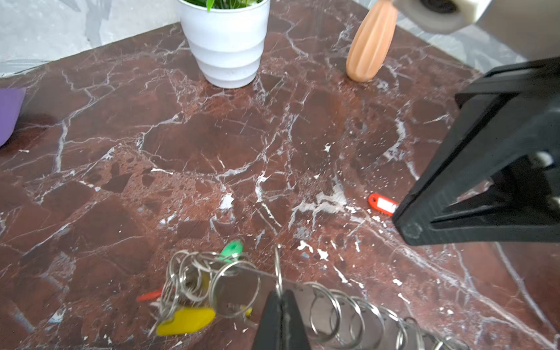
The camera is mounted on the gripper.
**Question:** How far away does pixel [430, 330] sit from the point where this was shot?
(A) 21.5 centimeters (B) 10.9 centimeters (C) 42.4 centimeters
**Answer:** (A) 21.5 centimeters

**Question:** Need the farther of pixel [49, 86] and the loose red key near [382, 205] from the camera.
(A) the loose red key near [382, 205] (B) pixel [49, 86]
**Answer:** (B) pixel [49, 86]

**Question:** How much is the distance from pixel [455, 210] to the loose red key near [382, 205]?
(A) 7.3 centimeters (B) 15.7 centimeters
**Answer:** (B) 15.7 centimeters

